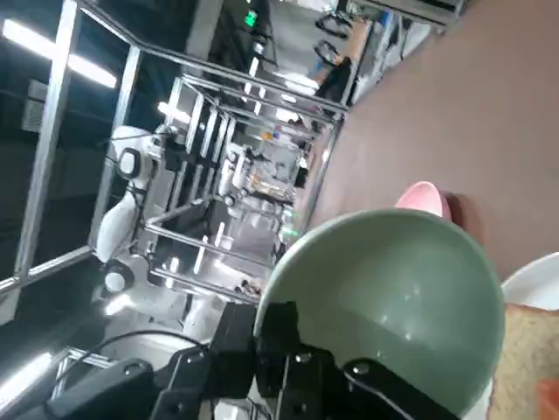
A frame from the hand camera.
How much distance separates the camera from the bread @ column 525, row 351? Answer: Around 21 centimeters.
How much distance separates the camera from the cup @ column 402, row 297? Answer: Around 17 centimeters.
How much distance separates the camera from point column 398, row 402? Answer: Around 8 centimeters.
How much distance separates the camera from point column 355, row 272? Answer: Around 17 centimeters.
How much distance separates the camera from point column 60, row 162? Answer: Around 359 centimeters.
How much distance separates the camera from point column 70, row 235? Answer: Around 400 centimeters.
